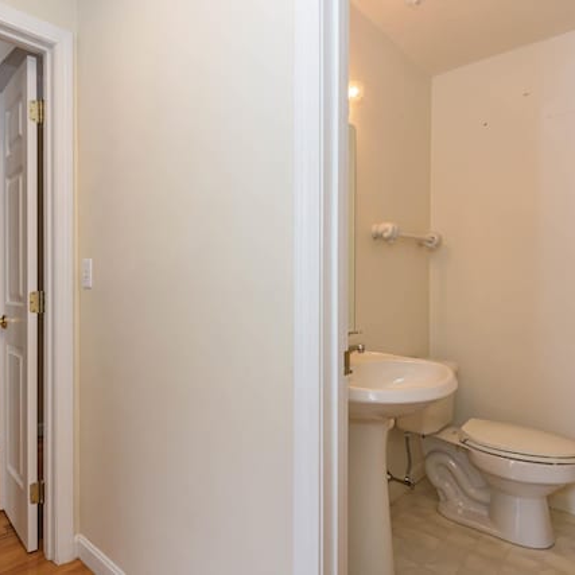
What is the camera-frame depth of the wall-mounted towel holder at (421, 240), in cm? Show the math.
Opposite edges: (371, 229), (442, 241)
Real size parallel to the image plane ~ 34.7 cm
Size in the image = sqrt((442 - 371)**2 + (241 - 229)**2) = 72 px
Focal length ~ 440 px
Depth = focal length * real size / size in the image = 440 * 34.7 / 72 = 212.1 cm
